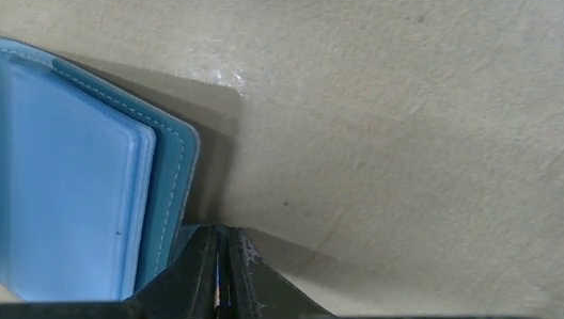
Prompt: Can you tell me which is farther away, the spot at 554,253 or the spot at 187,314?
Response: the spot at 554,253

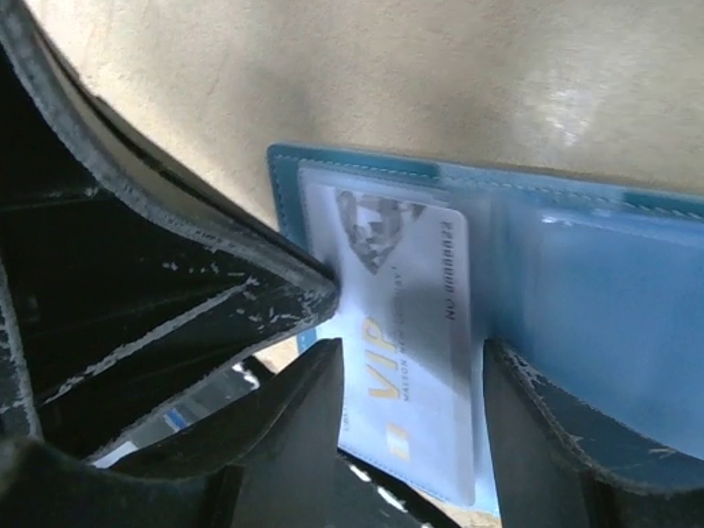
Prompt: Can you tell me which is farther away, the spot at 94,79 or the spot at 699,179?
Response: the spot at 94,79

